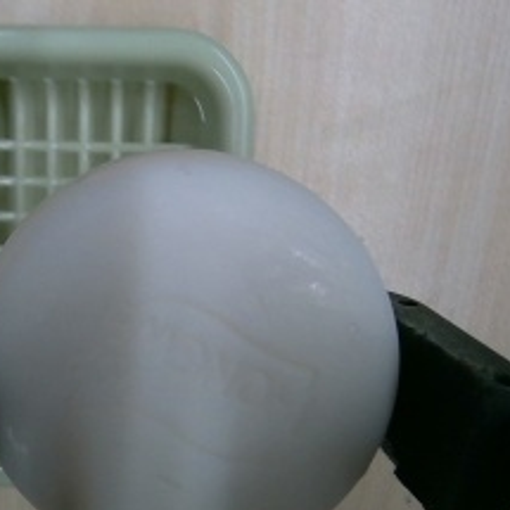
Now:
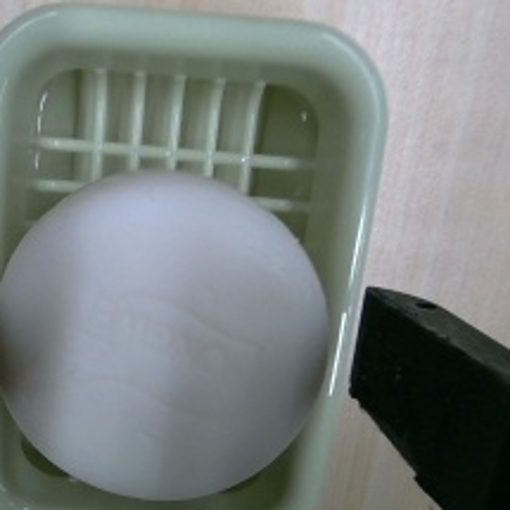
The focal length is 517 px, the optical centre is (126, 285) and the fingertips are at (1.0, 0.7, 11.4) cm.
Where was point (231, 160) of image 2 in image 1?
[135, 149]
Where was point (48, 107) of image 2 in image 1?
out of view
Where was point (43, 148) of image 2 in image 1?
out of view
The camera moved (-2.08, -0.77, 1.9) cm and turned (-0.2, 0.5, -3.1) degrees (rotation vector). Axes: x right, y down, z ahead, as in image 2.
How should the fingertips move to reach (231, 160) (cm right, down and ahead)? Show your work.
Match in image 1: (135, 149)
Lens distortion: small
Corrected for the turn = (135, 149) rotated by (0.2, -0.5, 3.1) degrees = (138, 148)
Disparity in x = 138 − 231 = -93 px
Pixels from centre = 138 − 126 = 12 px
Depth = (focal length × move right − pixels from centre × move ahead) ÷ disparity = (517 × (-2.08) − 12 × 1.9) ÷ (-93) = (-1075.36 − 22.8) ÷ (-93) = -1098.16 ÷ (-93) = 11.8 cm
Right of the camera = (x − centre x) × depth ÷ focal length = (231 − 126) × 11.8 ÷ 517 = 2.4 cm
Down from the camera = (y − centre y) × depth ÷ focal length = (160 − 285) × 11.8 ÷ 517 = -2.9 cm
From the fingertips = (right, down, depth) − fingertips = (2.4, -2.9, 11.8) − (1.0, 0.7, 11.4) = (1.4, -3.6, 0.4) cm
Between the fingers? no
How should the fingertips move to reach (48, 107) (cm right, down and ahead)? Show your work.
Match in image 1: out of view, so can't triangulate
Estimated depth ≈ 12.4 cm
Right of the camera = (x − centre x) × depth ÷ focal length = (48 − 126) × 12.4 ÷ 517 = -1.9 cm
Down from the camera = (y − centre y) × depth ÷ focal length = (107 − 285) × 12.4 ÷ 517 = -4.3 cm
From the fingertips = (right, down, depth) − fingertips = (-1.9, -4.3, 12.4) − (1.0, 0.7, 11.4) = (-2.9, -5.0, 1.0) cm
Between the fingers? no
